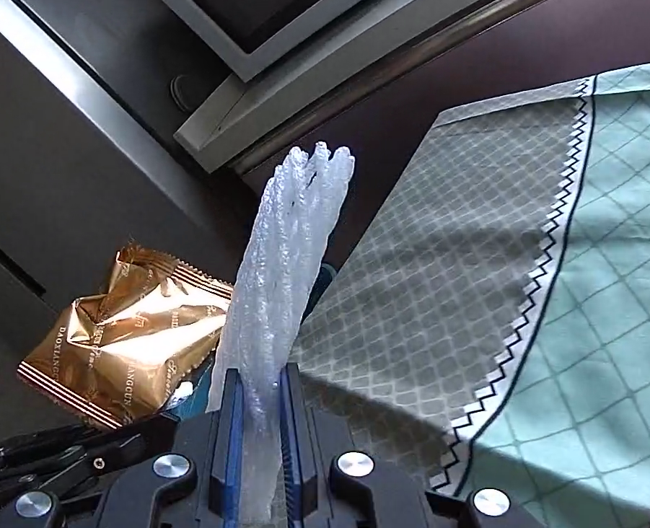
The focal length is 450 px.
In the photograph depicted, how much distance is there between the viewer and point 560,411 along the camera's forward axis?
0.157 meters

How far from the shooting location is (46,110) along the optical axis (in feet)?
1.723

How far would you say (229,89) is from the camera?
2.584 ft

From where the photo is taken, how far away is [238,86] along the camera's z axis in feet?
2.667

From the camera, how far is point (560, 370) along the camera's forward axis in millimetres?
169

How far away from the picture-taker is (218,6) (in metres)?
0.675

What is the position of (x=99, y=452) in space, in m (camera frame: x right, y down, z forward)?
(-0.092, 0.080, 0.157)

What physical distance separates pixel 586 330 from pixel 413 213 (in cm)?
16.9

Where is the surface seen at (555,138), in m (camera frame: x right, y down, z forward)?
(0.161, -0.085, 0.268)

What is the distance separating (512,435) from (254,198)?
65.5 cm

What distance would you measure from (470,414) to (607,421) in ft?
0.203

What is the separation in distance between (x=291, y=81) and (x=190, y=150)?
199 mm

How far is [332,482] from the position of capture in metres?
0.074

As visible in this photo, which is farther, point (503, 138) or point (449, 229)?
point (503, 138)

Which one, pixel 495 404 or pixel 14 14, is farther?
pixel 14 14

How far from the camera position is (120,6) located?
66.3cm

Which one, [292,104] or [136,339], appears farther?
[292,104]
